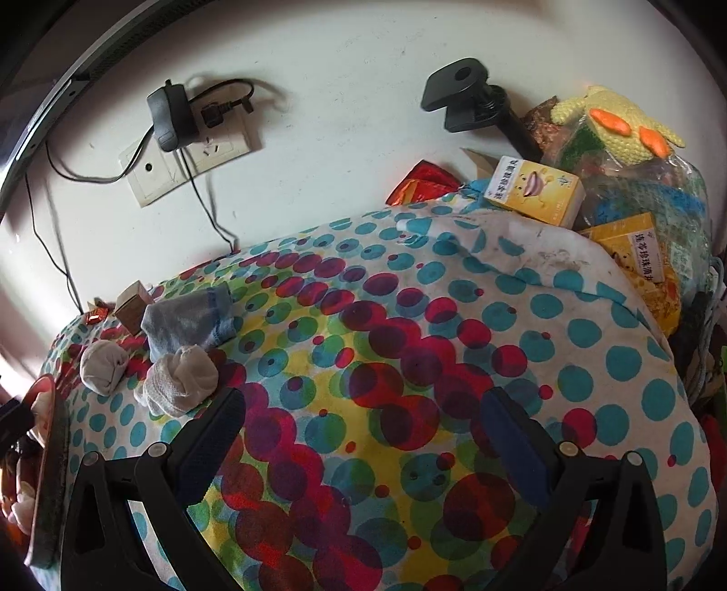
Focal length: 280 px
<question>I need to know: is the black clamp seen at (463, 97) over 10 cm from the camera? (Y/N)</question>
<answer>Y.</answer>
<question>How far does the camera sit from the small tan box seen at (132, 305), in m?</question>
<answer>Approx. 0.252 m.</answer>
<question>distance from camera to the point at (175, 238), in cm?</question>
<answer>Approx. 31.1 cm.</answer>
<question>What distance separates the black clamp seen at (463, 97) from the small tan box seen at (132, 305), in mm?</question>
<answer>Approx. 416 mm.</answer>
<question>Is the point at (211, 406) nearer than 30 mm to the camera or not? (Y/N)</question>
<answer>N.</answer>
